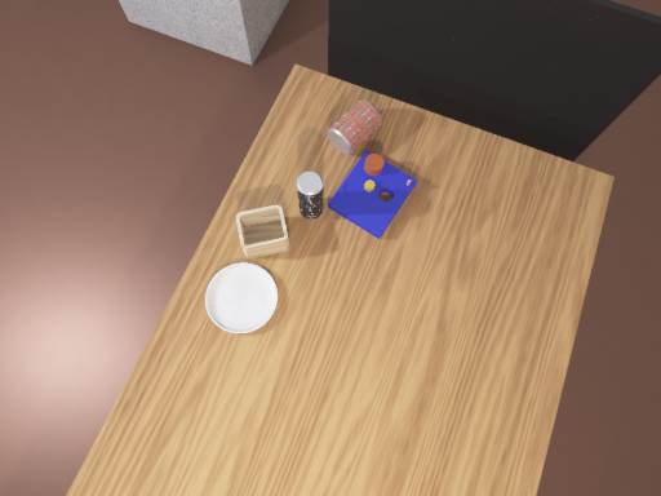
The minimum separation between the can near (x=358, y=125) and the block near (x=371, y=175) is 19 mm.
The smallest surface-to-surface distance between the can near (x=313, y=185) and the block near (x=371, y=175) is 10 mm.
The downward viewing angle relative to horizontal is 71°.
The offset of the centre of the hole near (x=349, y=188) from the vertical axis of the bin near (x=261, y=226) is 215 mm.
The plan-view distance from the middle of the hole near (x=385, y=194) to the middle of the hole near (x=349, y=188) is 81 mm.
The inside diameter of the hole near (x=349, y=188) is 26 mm.
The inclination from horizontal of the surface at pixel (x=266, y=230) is 0°.
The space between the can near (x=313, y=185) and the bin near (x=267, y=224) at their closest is 39 mm.
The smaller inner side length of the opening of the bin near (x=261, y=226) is 67 mm.
